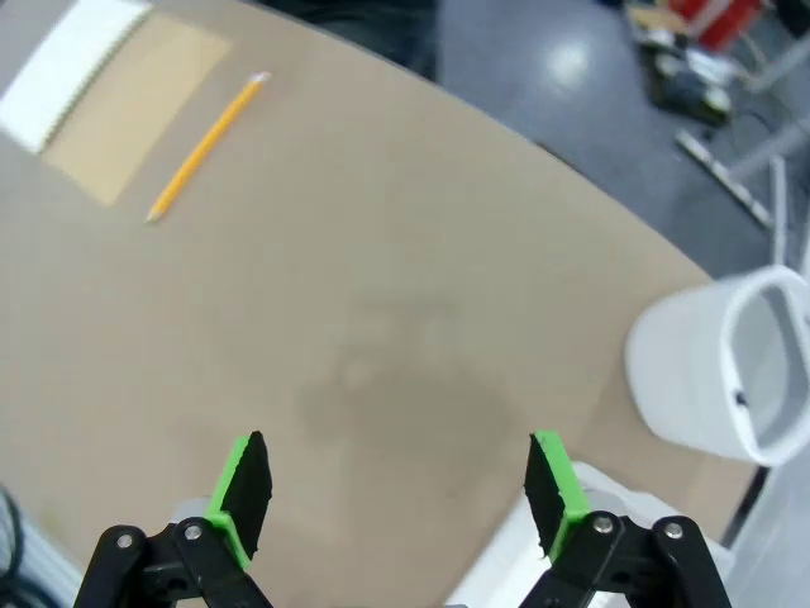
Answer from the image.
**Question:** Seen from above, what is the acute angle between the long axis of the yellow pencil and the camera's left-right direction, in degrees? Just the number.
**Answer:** 57

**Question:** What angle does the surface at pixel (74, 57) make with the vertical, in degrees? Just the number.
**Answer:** 89

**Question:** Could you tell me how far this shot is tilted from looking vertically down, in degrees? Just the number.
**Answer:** 7

